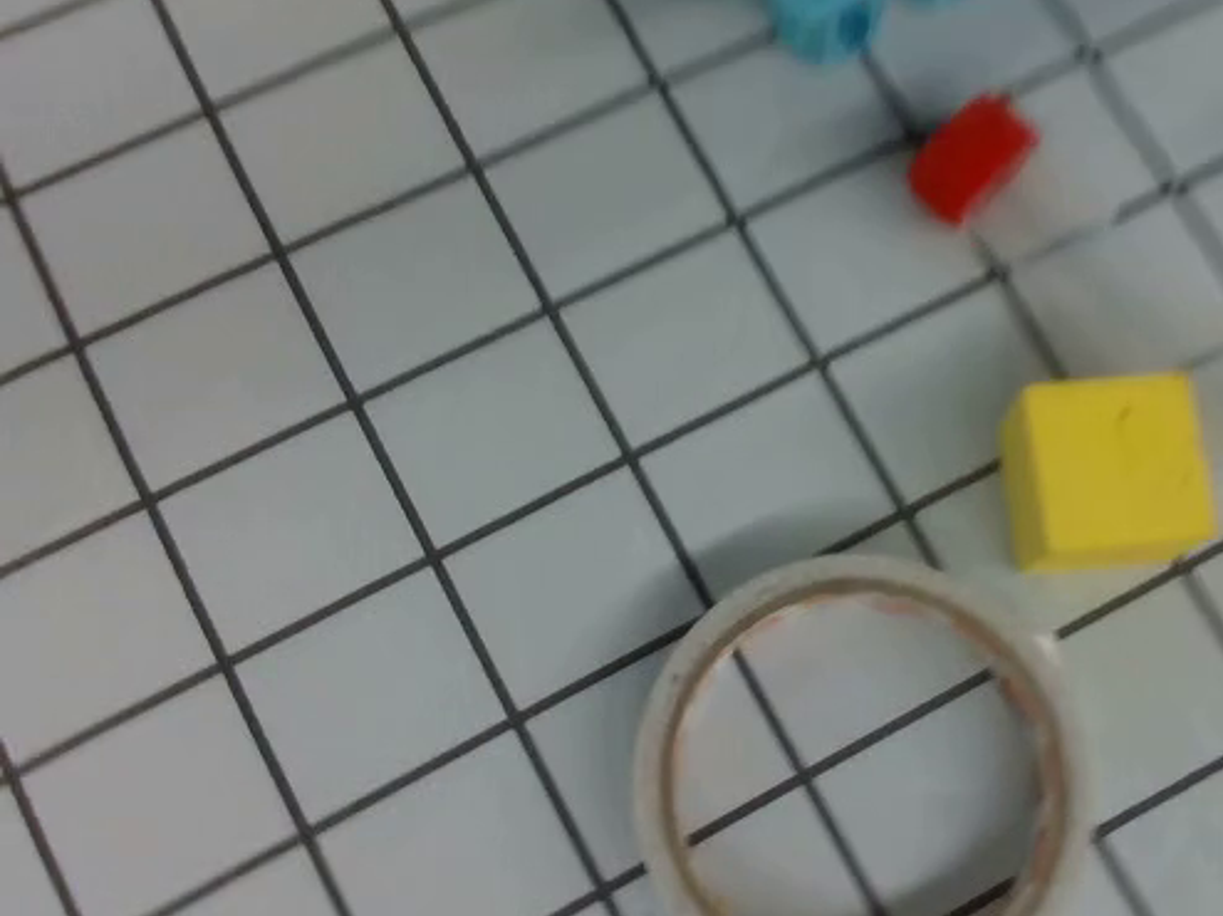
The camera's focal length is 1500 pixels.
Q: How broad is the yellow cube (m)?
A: 0.043m
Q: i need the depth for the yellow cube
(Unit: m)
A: 0.311m
